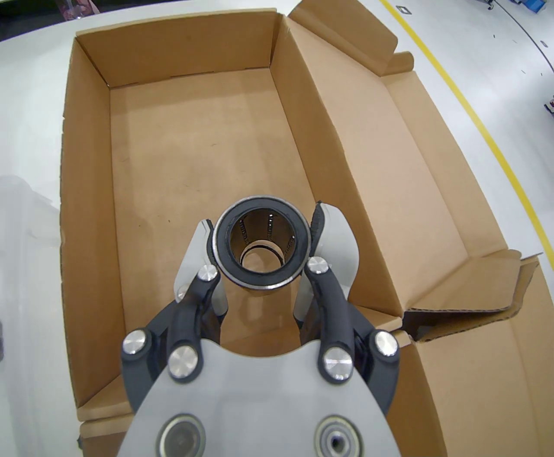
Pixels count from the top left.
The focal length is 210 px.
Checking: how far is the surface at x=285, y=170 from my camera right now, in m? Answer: 0.234 m from the camera.
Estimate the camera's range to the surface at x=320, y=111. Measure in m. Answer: I'd say 0.188 m.
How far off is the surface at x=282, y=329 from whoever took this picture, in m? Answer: The surface at x=282, y=329 sits about 0.184 m away.
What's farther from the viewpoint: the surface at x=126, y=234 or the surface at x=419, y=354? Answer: The surface at x=126, y=234, I'd say.
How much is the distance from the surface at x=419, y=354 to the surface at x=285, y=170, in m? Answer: Roughly 0.198 m in a straight line.
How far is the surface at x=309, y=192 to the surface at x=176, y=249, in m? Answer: Roughly 0.149 m.
